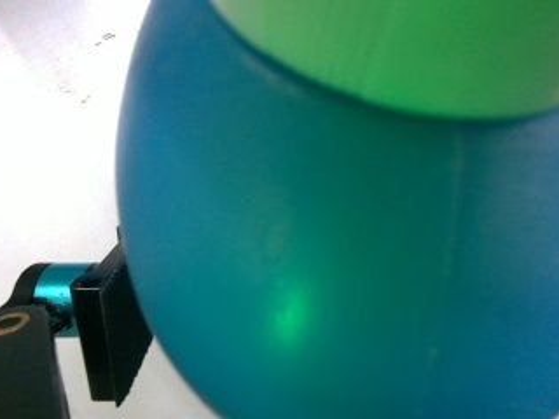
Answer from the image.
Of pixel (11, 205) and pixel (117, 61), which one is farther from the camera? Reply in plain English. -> It would be pixel (117, 61).
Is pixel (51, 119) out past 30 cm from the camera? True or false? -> false
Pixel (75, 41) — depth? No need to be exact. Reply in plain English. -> Depth: 26 cm.
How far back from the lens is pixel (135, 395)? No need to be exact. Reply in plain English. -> The depth is 17 cm.
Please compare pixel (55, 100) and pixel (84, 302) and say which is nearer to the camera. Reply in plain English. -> Pixel (84, 302), by the look of it.
